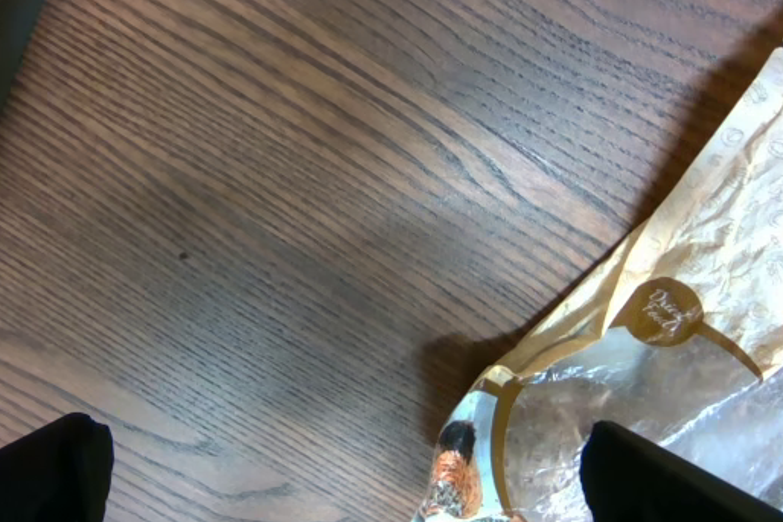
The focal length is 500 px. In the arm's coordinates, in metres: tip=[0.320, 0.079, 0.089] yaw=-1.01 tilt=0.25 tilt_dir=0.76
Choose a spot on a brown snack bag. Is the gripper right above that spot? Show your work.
Brown snack bag: at (669, 353)
Spot straight below the gripper: (353, 302)
Error right in the picture ≈ 0.105 m
Error up in the picture ≈ -0.007 m
Picture right, in the arm's axes = (cos(yaw), sin(yaw)) = (cos(-1.01), sin(-1.01)) = (0.532, -0.847)
Picture up, in the arm's axes = (-sin(yaw), cos(yaw)) = (0.847, 0.532)
Move = error right × picture right + error up × picture up = 0.105 × (0.532, -0.847) + (-0.007) × (0.847, 0.532) = (0.050, -0.093) m
Goal = tip + move = (0.320, 0.079) + (0.050, -0.093) = (0.370, -0.014) m
Distance to move = √(0.050² + (-0.093)²) = 0.106 m
Lined up (within 0.02 m)? 0.106 ≥ 0.02, so no
